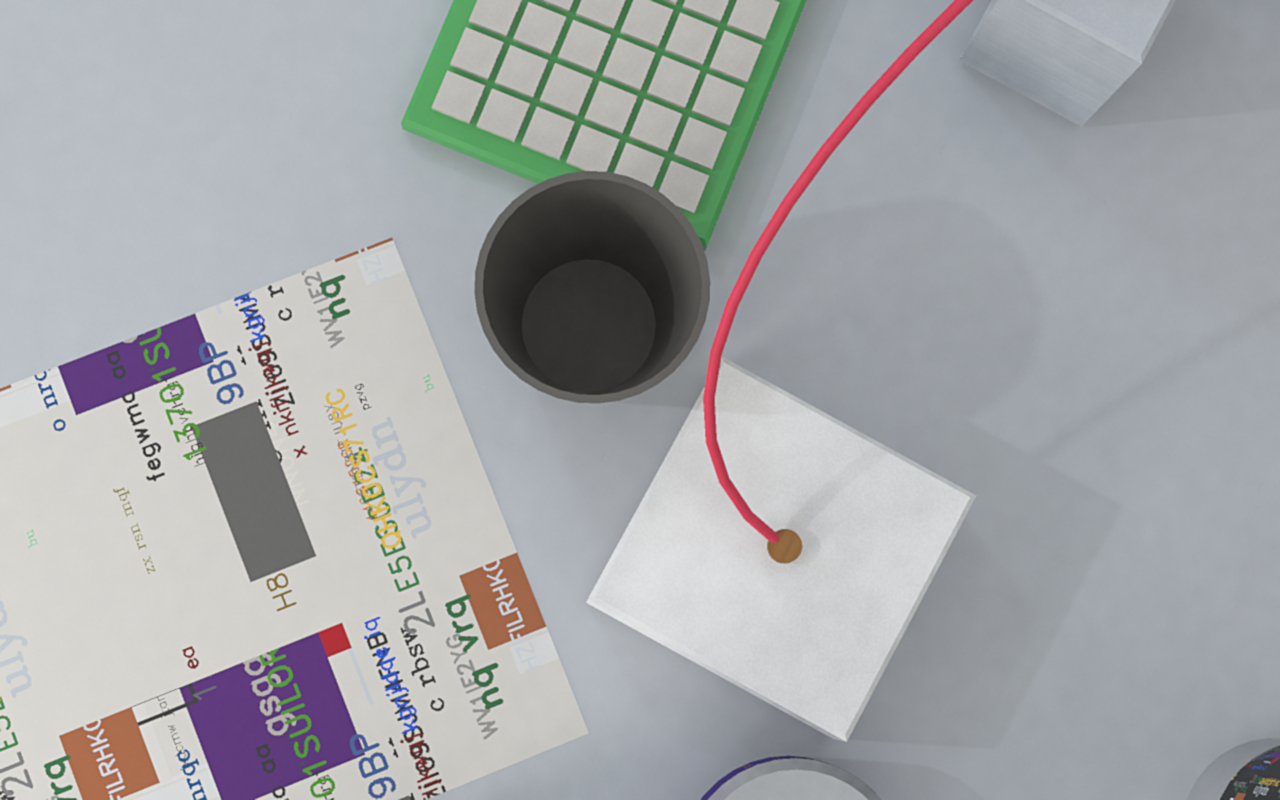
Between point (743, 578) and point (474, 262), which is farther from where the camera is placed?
point (474, 262)

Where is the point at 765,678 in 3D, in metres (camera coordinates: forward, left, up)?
(0.812, -0.046, -0.103)

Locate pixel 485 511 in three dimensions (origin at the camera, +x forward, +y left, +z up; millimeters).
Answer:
(860, 60, -44)

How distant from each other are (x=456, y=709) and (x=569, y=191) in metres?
0.21

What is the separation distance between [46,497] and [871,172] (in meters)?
0.35

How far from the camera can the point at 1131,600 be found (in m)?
0.87

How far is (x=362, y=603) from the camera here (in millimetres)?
854

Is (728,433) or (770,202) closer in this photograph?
(728,433)

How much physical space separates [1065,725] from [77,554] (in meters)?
0.39

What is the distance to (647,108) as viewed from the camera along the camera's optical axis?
0.86m

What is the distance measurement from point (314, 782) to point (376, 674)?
0.05 meters

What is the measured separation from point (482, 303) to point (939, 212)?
8.21 inches

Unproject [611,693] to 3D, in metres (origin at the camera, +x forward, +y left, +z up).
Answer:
(0.853, 0.011, -0.114)

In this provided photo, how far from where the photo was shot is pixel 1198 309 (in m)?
0.88

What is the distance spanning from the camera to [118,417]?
0.86 m

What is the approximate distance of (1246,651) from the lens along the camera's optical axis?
2.837 feet

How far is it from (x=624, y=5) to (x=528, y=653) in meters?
0.26

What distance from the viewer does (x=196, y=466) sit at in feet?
2.81

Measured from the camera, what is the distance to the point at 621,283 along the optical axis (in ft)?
2.85

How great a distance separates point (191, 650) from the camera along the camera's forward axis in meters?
0.85

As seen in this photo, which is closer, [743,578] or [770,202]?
[743,578]
